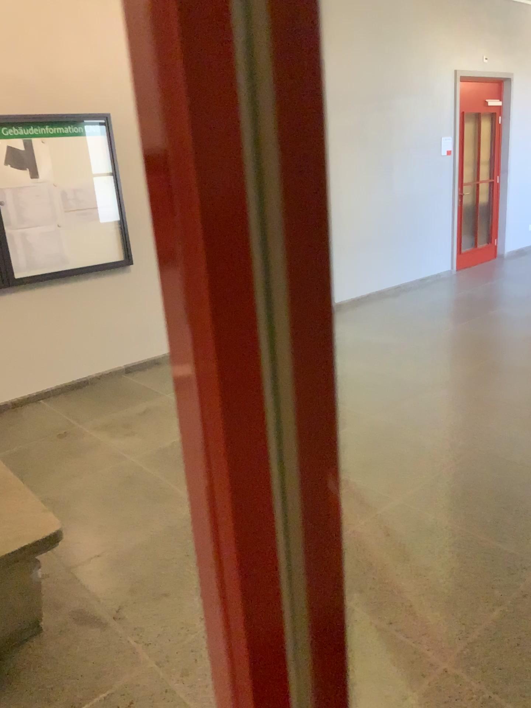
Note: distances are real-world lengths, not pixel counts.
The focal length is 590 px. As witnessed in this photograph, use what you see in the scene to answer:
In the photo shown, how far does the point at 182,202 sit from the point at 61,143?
14.6 feet

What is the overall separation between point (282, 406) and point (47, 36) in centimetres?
463

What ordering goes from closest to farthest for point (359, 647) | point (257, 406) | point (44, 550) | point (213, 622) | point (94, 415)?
point (257, 406) < point (213, 622) < point (359, 647) < point (44, 550) < point (94, 415)

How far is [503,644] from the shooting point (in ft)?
6.21

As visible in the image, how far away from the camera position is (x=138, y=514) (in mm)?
2834

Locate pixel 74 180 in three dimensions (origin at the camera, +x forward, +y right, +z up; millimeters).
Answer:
(4344, -1400, 1229)

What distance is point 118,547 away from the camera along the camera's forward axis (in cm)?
258

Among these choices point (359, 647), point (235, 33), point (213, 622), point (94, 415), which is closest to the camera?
point (235, 33)

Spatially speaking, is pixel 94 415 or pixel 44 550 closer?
pixel 44 550

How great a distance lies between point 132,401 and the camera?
425 cm

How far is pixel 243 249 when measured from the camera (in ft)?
0.73

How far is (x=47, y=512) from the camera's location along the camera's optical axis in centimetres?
215

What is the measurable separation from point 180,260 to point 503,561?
2.30 metres

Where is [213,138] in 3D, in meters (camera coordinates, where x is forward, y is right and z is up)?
(0.22, -0.02, 0.08)

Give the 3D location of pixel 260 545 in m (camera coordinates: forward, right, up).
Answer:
(0.27, 0.00, -0.09)

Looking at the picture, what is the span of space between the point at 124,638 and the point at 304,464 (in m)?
2.11

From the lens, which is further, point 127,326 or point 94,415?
point 127,326

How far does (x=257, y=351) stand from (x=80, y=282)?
4.49m

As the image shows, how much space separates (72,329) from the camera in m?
4.52

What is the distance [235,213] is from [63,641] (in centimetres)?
227

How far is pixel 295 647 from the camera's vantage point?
31cm

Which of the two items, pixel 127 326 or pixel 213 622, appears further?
pixel 127 326

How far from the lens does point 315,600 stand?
0.99ft
